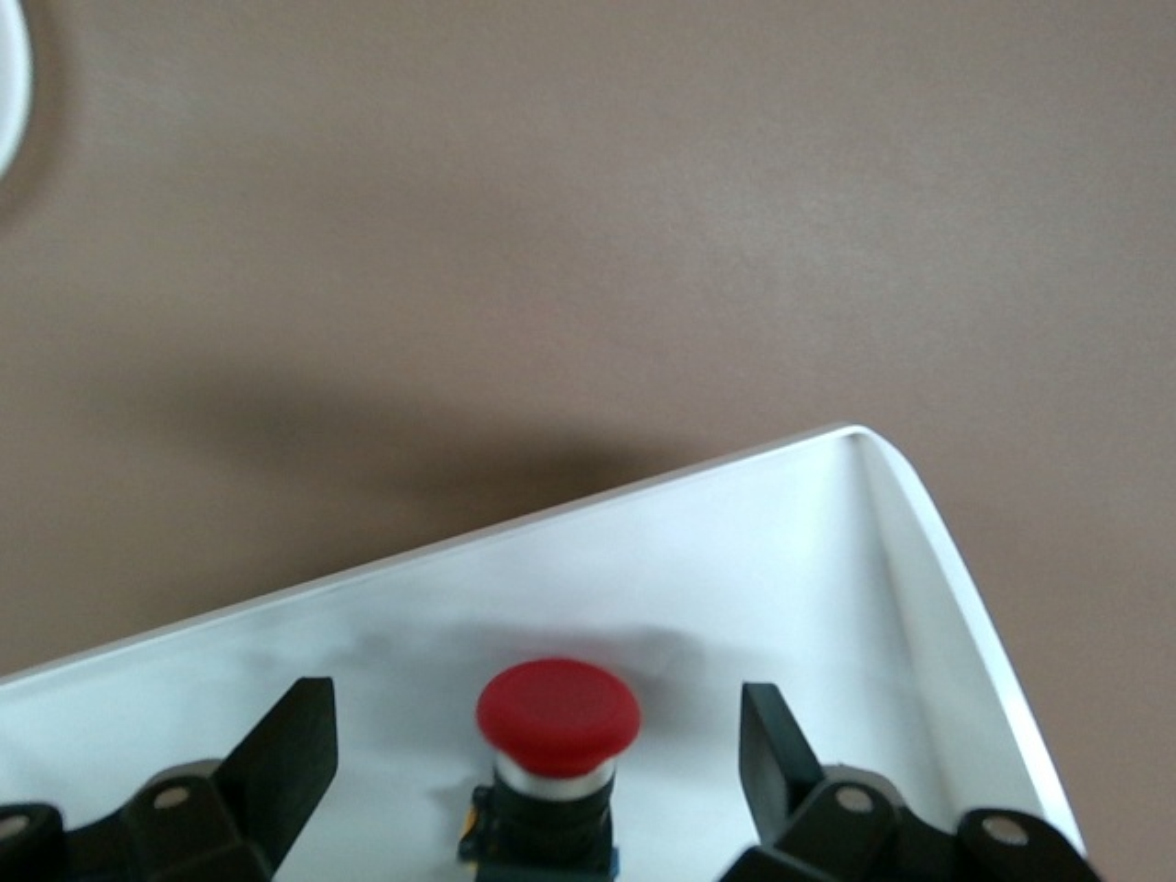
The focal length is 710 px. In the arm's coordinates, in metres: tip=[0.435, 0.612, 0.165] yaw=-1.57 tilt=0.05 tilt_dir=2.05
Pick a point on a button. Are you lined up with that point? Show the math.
Button: pixel (555, 723)
Spot straight below the gripper: (552, 668)
Offset right in the image ≈ 0.002 m
Offset up in the image ≈ -0.007 m
Image right, in the arm's axes = (cos(yaw), sin(yaw)) = (cos(-1.57), sin(-1.57)) = (0.001, -1.000)
Image up, in the arm's axes = (-sin(yaw), cos(yaw)) = (1.000, 0.001)
Move = offset right × image right + offset up × image up = 0.002 × (0.001, -1.000) + (-0.007) × (1.000, 0.001) = (-0.007, -0.002) m
Goal = tip + move = (0.435, 0.612) + (-0.007, -0.002) = (0.428, 0.610) m
Length of the move = √((-0.007)² + (-0.002)²) = 0.007 m
Lined up (within 0.02 m)? 0.007 < 0.02, so yes
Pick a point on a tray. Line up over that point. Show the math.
Tray: pixel (882, 588)
Spot straight below the gripper: (552, 668)
Offset right in the image ≈ 0.086 m
Offset up in the image ≈ 0.017 m
Image right, in the arm's axes = (cos(yaw), sin(yaw)) = (cos(-1.57), sin(-1.57)) = (0.001, -1.000)
Image up, in the arm's axes = (-sin(yaw), cos(yaw)) = (1.000, 0.001)
Move = offset right × image right + offset up × image up = 0.086 × (0.001, -1.000) + 0.017 × (1.000, 0.001) = (0.017, -0.086) m
Goal = tip + move = (0.435, 0.612) + (0.017, -0.086) = (0.452, 0.526) m
Length of the move = √(0.017² + (-0.086)²) = 0.088 m
Lined up before moving (within 0.02 m)? 0.088 ≥ 0.02, so no
